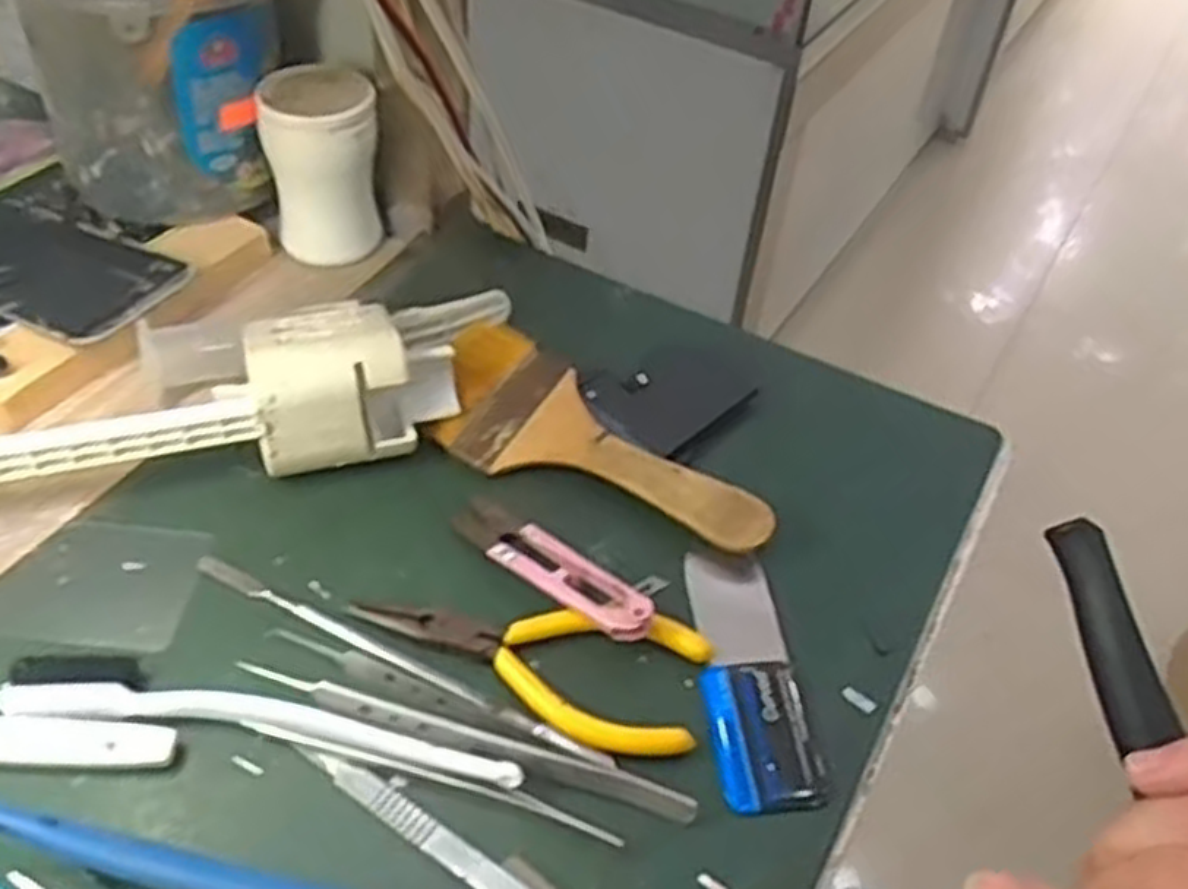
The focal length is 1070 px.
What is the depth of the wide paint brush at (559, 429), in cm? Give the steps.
Edges: (453, 343), (764, 545)
Actual size across the line of sight: about 15.4 cm
Size in the image = sqrt((764 - 453)^2 + (545 - 343)^2) = 371 px
Depth = focal length * actual size / size in the image = 1070 * 15.4 / 371 = 44.4 cm
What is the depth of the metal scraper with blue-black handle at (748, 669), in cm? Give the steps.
Edges: (718, 555), (780, 813)
Actual size across the line of sight: about 9.4 cm
Size in the image = sqrt((780 - 718)^2 + (813 - 555)^2) = 265 px
Depth = focal length * actual size / size in the image = 1070 * 9.4 / 265 = 38.0 cm
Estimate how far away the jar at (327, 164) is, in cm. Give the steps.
Edges: (313, 64), (324, 266)
Actual size across the line of sight: about 10.0 cm
Size in the image = sqrt((324 - 313)^2 + (266 - 64)^2) = 202 px
Depth = focal length * actual size / size in the image = 1070 * 10.0 / 202 = 53.0 cm
